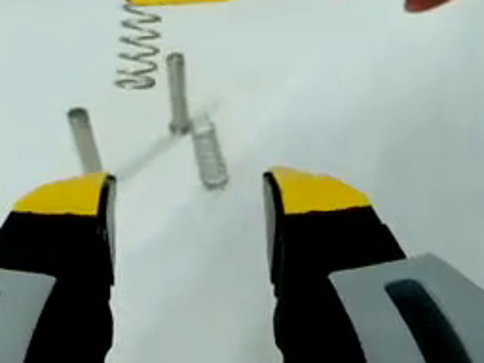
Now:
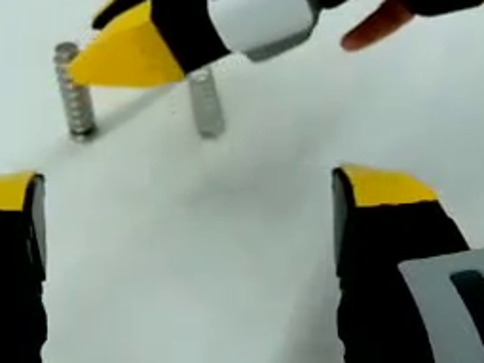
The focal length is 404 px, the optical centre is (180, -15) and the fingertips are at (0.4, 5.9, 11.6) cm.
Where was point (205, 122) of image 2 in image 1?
[209, 175]
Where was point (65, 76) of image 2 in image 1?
[78, 141]
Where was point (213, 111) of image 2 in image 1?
[216, 164]
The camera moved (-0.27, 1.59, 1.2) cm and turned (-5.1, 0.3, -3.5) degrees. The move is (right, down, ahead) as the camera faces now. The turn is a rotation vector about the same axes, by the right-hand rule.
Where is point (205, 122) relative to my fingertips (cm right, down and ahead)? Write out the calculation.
Same point in image 1: (209, 175)
Lens distortion: too large to triangulate
Estimated depth: about 21.1 cm
Right of the camera: about 1.4 cm
Down from the camera: about 7.5 cm
Offset = (right, down, depth) - fingertips = (1.4, 7.5, 21.1) - (0.4, 5.9, 11.6) = (1.0, 1.6, 9.5) cm
Between the fingers? no
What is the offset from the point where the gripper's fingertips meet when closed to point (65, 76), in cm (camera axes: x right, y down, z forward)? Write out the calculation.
Same point in image 1: (78, 141)
Lens distortion: too large to triangulate
Estimated depth: about 18.8 cm
Right of the camera: about -5.6 cm
Down from the camera: about 4.5 cm
Offset = (right, down, depth) - fingertips = (-5.6, 4.5, 18.8) - (0.4, 5.9, 11.6) = (-6.0, -1.4, 7.2) cm
Between the fingers? no
